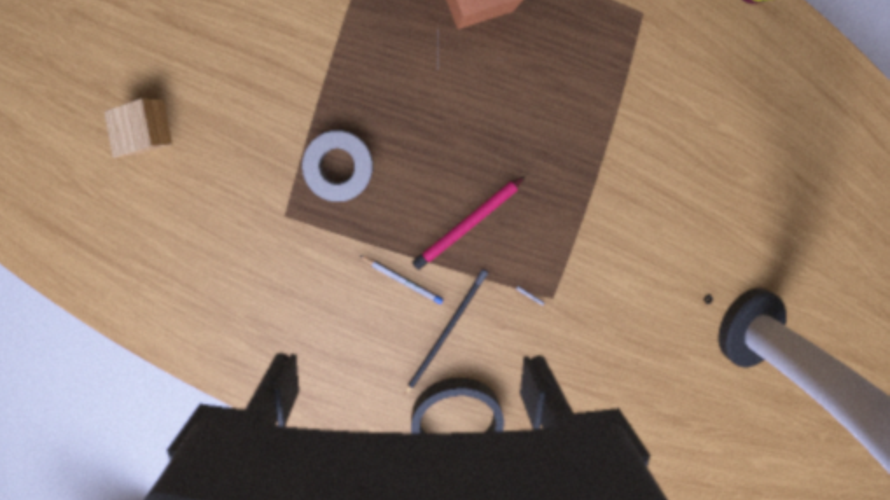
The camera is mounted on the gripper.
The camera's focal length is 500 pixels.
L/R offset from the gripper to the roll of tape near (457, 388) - 0.04 m right.
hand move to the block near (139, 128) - 0.24 m left; 0.08 m up; 0.25 m forward.
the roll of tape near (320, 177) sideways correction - 0.08 m left.
